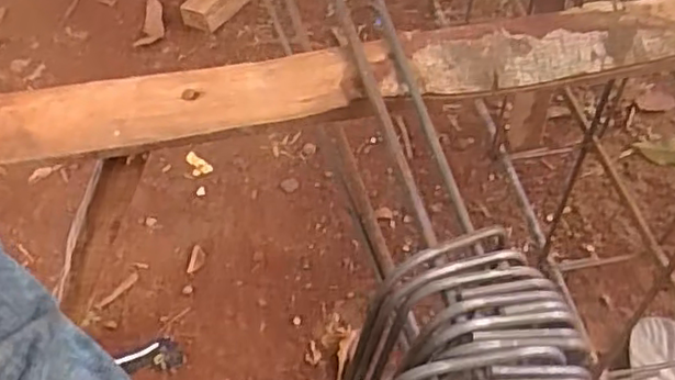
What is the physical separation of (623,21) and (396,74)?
166 mm

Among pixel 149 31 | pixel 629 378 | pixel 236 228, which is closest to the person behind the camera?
pixel 629 378

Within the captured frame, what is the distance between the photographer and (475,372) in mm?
320

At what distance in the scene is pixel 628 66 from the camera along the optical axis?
1.529ft

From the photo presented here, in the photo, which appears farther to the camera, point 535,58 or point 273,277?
point 273,277

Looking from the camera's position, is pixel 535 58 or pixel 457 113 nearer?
pixel 535 58

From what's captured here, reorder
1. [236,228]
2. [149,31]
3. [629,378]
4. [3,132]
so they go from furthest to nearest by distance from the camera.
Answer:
[149,31] → [236,228] → [629,378] → [3,132]

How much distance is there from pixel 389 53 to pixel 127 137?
0.571ft

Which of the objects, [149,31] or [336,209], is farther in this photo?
[149,31]

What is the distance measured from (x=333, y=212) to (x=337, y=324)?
0.542 feet

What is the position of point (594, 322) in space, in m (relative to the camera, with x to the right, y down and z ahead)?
(0.297, 0.153, 0.820)

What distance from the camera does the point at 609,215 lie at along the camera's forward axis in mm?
932

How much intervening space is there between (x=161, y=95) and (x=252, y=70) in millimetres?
60

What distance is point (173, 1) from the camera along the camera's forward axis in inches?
47.99

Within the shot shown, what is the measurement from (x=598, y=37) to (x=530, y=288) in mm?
204

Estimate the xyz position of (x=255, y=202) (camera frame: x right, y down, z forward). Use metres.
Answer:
(-0.111, 0.017, 0.957)

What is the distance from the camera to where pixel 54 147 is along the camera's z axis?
0.43 metres

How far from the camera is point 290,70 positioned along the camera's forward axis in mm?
452

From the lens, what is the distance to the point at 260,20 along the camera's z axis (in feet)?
3.88

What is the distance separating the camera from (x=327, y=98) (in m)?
0.44

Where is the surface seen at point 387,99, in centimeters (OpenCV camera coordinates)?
(3.2, -5.8, 44.6)

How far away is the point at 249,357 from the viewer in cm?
81.1

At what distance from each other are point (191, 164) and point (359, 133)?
0.24 meters
